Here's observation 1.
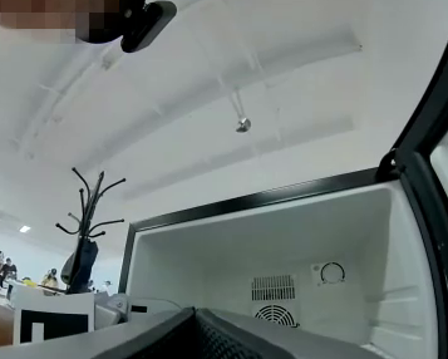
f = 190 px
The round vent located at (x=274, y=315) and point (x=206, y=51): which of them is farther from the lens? point (x=206, y=51)
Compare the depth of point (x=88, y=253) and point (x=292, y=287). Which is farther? point (x=88, y=253)
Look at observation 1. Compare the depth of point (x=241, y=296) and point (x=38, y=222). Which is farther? point (x=38, y=222)
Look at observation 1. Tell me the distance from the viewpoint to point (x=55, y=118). 9.6 ft
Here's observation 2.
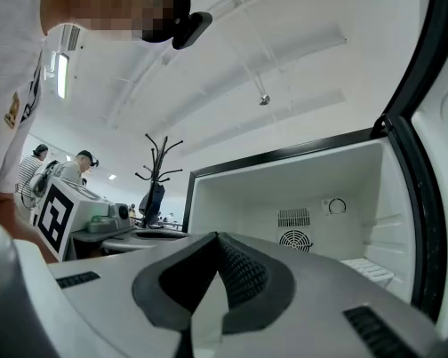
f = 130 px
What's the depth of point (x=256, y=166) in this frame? 0.8 ft
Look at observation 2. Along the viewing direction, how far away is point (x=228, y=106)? 11.6 ft
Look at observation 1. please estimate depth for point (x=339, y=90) 10.6 ft
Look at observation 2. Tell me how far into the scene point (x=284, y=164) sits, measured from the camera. 0.8 ft
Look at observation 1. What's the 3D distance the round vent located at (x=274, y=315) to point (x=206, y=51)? 10.8 ft
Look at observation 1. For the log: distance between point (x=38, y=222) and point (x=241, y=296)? 21.9 ft
